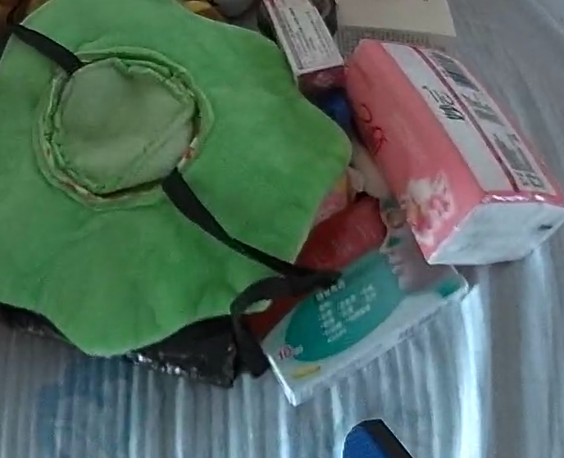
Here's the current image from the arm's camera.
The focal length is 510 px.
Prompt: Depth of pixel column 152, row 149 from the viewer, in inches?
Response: 9.0 inches

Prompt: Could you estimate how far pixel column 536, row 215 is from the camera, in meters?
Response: 0.223 meters

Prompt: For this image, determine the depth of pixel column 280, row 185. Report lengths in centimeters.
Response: 22.7 centimeters

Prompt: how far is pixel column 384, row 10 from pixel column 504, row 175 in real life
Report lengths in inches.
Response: 6.9 inches

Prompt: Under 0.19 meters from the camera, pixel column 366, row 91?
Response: no

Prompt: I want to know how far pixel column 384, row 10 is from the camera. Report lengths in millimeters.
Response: 327 millimeters

